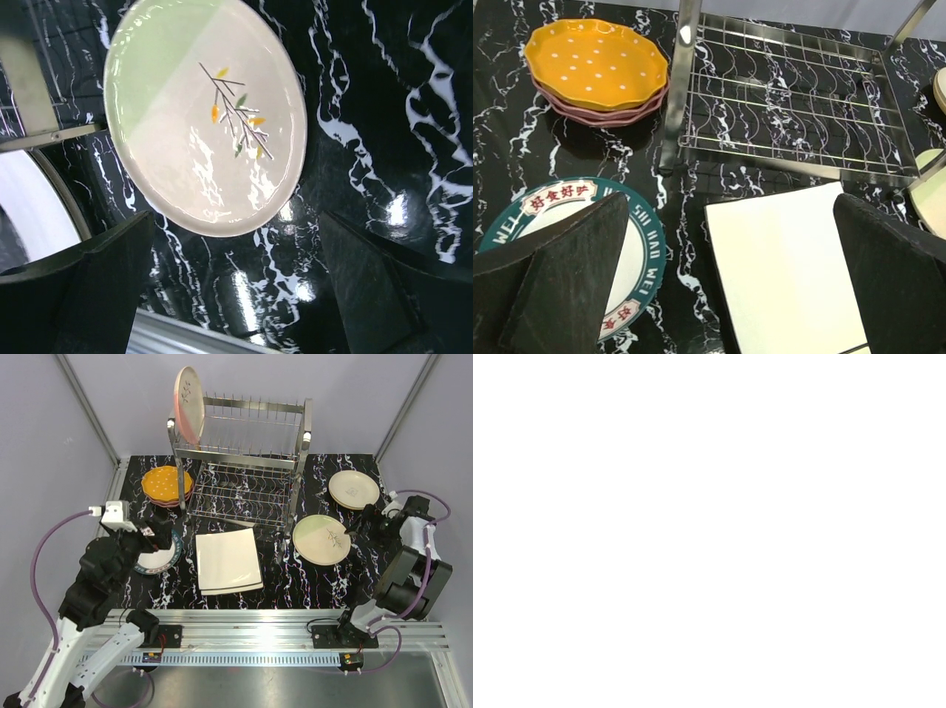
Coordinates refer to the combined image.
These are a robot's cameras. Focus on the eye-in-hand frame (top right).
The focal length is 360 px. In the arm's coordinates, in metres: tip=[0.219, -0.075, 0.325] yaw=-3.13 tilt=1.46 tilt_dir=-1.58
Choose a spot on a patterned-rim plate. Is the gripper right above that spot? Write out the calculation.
Patterned-rim plate: at (642, 240)
Going straight down, the gripper lands at: (669, 324)
Error right in the picture ≈ -0.045 m
Error up in the picture ≈ 0.093 m
Picture right, in the arm's axes = (cos(yaw), sin(yaw)) = (cos(-3.13), sin(-3.13)) = (-1.000, -0.012)
Picture up, in the arm's axes = (-sin(yaw), cos(yaw)) = (0.012, -1.000)
Move = error right · picture right + error up · picture up = -0.045 · (-1.000, -0.012) + 0.093 · (0.012, -1.000) = (0.046, -0.092) m
Target = tip + move = (0.219, -0.075) + (0.046, -0.092) = (0.265, -0.167) m
Distance to move = √(0.046² + (-0.092)²) = 0.103 m
Lined up (within 0.02 m)? 0.103 ≥ 0.02, so no
